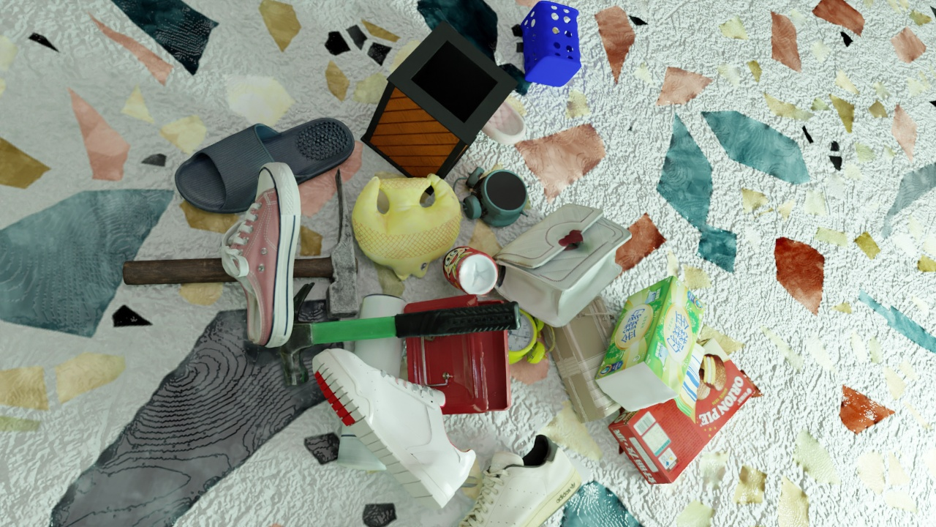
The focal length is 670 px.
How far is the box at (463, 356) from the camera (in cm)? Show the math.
Opposite edges: (458, 295), (458, 414)
Physical span parallel to the image plane ≈ 16.4 cm
Span in pixels = 414 − 295 = 119 px
Depth = focal length × physical span / span in pixels = 670 × 16.4 / 119 = 92.3 cm
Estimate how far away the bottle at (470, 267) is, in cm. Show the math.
Opposite edges: (442, 270), (498, 270)
Physical span parallel to the image plane ≈ 8.0 cm
Span in pixels = 498 − 442 = 56 px
Depth = focal length × physical span / span in pixels = 670 × 8.0 / 56 = 95.7 cm
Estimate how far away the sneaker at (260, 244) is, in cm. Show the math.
Opposite edges: (268, 162), (254, 344)
Physical span parallel to the image plane ≈ 23.0 cm
Span in pixels = √((268 − 254)² + (344 − 162)²) = 183 px
Depth = focal length × physical span / span in pixels = 670 × 23.0 / 183 = 84.2 cm
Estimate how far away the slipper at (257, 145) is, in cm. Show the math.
Opposite edges: (184, 199), (343, 122)
Physical span parallel to the image plane ≈ 24.8 cm
Span in pixels = √((343 − 184)² + (199 − 122)²) = 177 px
Depth = focal length × physical span / span in pixels = 670 × 24.8 / 177 = 93.9 cm
